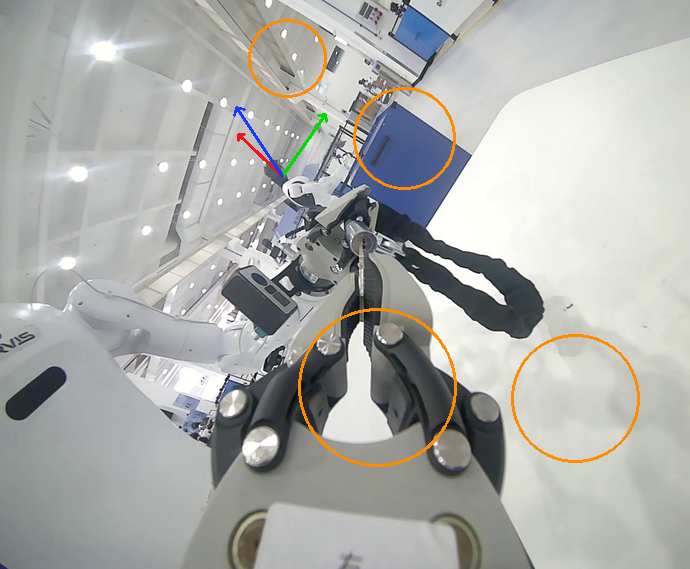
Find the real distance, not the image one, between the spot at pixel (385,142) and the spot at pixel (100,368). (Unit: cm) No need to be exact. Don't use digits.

one hundred fourteen centimetres

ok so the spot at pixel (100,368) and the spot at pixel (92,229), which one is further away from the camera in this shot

the spot at pixel (92,229)

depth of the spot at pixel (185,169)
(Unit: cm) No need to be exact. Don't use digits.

four hundred eighty-seven centimetres

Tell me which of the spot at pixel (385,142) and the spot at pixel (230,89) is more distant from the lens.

the spot at pixel (230,89)

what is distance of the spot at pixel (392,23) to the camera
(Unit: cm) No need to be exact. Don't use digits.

four hundred seventy-seven centimetres

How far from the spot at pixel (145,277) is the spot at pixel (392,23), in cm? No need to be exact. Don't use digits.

seven hundred three centimetres

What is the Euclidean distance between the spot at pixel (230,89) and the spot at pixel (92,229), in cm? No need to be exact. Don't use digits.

three hundred seventy-one centimetres

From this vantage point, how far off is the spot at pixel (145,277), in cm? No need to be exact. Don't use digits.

five hundred three centimetres

